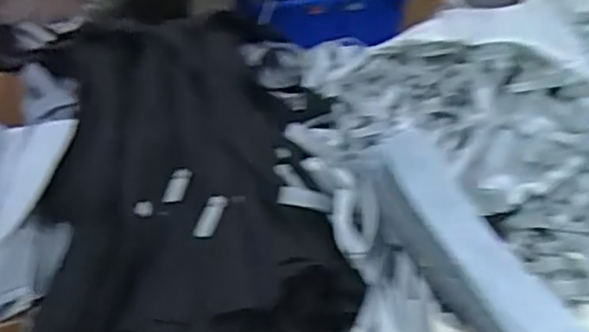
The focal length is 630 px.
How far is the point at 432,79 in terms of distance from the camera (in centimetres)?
69.9

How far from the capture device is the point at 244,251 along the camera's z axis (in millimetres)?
467

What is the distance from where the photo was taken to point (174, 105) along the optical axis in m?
0.62

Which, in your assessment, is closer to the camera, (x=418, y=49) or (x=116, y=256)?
(x=116, y=256)

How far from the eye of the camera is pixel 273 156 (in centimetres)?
52.7

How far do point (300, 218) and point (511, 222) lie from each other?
19.6 cm

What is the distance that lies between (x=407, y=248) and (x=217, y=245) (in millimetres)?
156

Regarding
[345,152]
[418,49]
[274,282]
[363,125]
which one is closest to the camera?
[274,282]

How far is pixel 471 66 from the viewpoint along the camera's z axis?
68.9 cm

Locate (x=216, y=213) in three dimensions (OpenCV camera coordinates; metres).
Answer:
(-0.062, 0.038, 0.503)

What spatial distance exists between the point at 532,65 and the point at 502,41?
43 mm

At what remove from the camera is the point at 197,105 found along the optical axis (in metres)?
0.61

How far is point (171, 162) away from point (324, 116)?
150mm

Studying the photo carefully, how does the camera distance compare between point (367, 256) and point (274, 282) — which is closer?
point (274, 282)

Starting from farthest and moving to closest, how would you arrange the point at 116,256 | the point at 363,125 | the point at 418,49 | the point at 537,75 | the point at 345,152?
the point at 418,49, the point at 537,75, the point at 363,125, the point at 345,152, the point at 116,256

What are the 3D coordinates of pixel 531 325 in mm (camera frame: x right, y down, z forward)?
(153, 103, 400)

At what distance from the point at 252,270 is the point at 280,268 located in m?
0.02

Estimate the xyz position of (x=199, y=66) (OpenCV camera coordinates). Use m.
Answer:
(-0.099, -0.104, 0.662)

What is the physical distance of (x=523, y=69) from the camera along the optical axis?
66.0cm

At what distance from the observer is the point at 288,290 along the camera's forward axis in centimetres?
43.4

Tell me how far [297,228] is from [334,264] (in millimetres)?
42

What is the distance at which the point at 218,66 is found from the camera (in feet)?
2.14
